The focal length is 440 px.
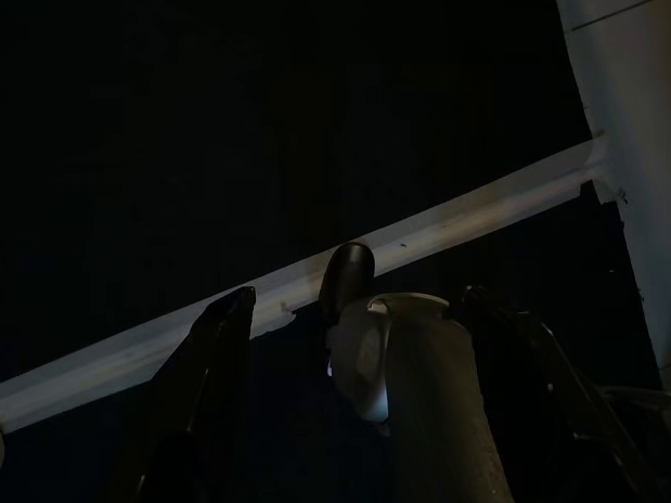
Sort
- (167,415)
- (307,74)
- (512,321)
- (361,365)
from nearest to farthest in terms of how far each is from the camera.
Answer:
(167,415) → (512,321) → (361,365) → (307,74)

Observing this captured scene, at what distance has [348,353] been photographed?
332mm

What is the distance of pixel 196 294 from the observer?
61.5cm

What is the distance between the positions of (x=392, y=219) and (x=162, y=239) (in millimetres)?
324

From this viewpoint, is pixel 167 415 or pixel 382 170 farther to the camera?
pixel 382 170

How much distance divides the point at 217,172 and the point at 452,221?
1.112 feet

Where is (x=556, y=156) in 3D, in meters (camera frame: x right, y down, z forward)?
(0.321, -0.138, 0.634)

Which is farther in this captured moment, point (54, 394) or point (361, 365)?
point (54, 394)

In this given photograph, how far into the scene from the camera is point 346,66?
605 millimetres

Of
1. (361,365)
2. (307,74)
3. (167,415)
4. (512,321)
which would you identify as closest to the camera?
(167,415)

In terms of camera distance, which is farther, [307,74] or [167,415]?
[307,74]

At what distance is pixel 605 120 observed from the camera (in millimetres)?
626

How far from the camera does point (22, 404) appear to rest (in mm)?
607

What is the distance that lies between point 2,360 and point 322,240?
1.551ft

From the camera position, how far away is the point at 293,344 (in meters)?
0.627

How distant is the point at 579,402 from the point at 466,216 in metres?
0.586

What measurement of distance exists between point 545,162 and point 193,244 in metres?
0.517

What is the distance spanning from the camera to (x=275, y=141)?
0.610 m

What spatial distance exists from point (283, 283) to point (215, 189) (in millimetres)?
162

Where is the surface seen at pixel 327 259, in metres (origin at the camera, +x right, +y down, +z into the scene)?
(-0.011, 0.011, 0.623)

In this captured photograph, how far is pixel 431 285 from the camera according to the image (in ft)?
2.056

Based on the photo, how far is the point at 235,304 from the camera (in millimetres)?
94

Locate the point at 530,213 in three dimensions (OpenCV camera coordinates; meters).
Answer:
(0.280, -0.055, 0.628)
